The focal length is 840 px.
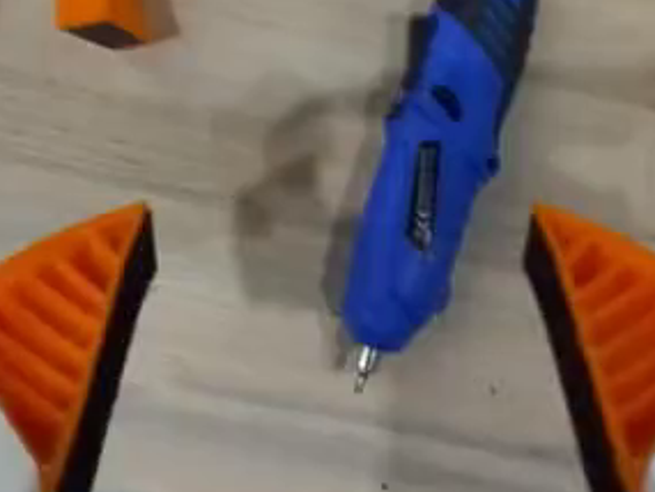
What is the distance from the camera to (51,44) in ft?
1.309

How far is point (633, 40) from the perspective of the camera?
1.331 feet

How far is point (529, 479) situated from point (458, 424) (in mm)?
46

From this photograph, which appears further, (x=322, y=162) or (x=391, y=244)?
(x=322, y=162)

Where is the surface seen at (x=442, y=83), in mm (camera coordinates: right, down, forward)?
(51, -72, 369)

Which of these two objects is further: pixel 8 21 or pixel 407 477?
pixel 407 477

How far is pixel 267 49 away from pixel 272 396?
17.2 centimetres

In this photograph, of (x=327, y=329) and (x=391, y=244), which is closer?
(x=391, y=244)

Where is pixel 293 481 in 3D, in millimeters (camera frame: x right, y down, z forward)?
(-18, 118, 434)

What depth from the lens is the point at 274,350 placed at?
16.69 inches

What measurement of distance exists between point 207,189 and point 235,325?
6.9cm

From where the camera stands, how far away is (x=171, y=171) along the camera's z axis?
1.343ft

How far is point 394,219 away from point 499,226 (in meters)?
0.070

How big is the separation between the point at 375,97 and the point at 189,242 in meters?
0.116

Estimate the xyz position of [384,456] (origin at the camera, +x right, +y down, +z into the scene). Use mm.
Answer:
(29, 105, 433)

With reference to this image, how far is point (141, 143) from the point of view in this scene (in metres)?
0.407

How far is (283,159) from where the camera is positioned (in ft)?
1.345

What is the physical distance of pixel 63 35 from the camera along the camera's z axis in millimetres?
398

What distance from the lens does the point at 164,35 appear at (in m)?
0.400

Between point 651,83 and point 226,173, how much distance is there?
0.213m

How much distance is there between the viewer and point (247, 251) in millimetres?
416
